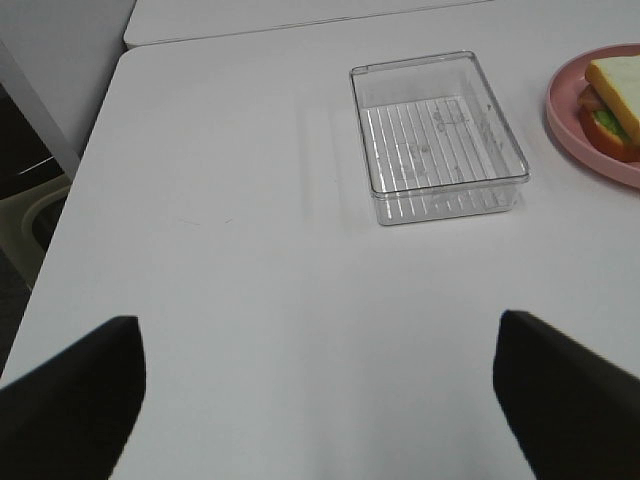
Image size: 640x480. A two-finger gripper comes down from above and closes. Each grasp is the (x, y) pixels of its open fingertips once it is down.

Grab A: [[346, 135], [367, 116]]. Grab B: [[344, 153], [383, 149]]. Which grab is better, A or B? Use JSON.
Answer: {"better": "B", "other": "off_balance"}

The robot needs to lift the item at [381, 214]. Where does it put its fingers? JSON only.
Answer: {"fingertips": [[349, 153], [377, 150]]}

